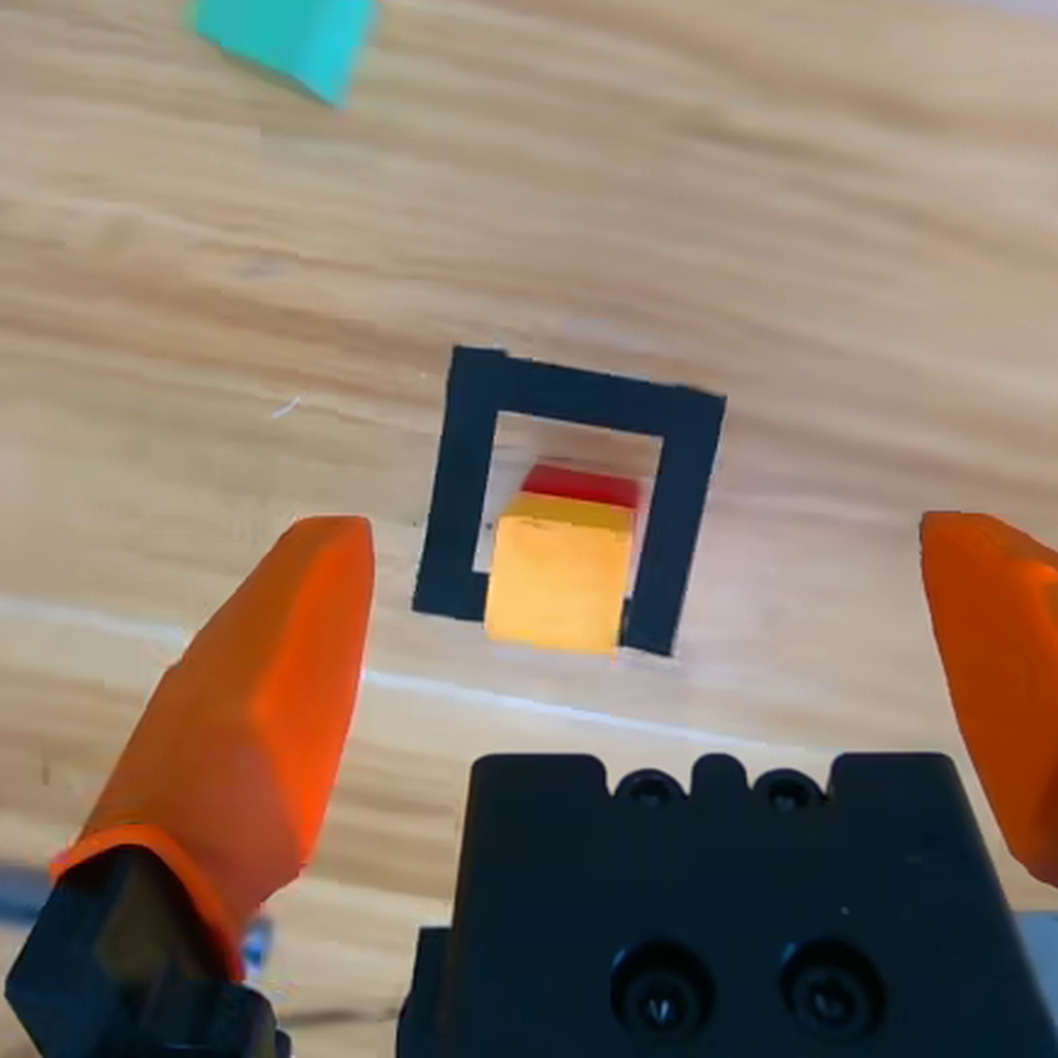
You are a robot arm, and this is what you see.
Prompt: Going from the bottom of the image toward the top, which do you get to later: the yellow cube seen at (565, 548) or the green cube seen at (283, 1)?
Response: The green cube.

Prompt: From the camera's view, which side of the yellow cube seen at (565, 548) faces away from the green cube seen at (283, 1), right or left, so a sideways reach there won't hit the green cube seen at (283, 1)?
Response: Right.

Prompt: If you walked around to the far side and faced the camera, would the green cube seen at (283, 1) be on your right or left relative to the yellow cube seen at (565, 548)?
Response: Right.

